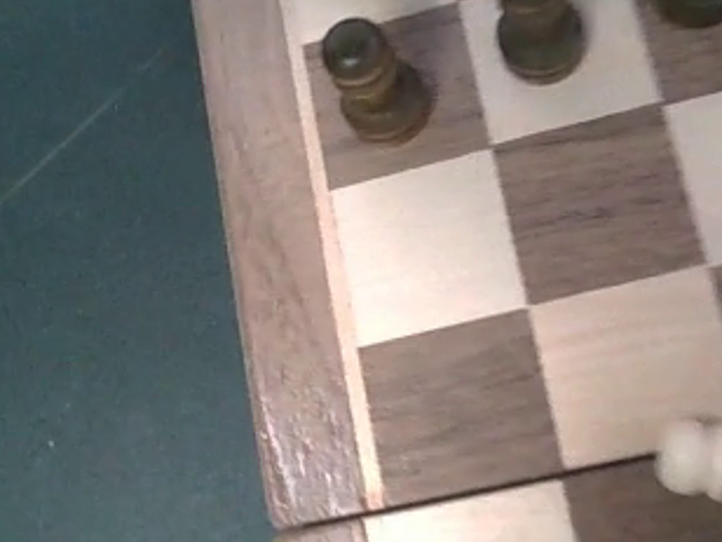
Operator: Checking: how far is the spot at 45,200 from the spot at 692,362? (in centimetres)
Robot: They're about 14.7 centimeters apart.
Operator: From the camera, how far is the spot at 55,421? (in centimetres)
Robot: Close to 20.3 centimeters.
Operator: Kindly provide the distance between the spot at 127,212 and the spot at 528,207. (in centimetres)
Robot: Approximately 9.5 centimeters.
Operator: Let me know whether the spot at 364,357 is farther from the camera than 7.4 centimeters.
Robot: yep
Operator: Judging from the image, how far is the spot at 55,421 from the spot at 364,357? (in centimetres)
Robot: ~8.1 centimeters
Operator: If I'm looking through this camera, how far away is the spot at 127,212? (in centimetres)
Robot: That's 21.0 centimeters.
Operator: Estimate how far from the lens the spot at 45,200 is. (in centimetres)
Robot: 21.6 centimeters, roughly.
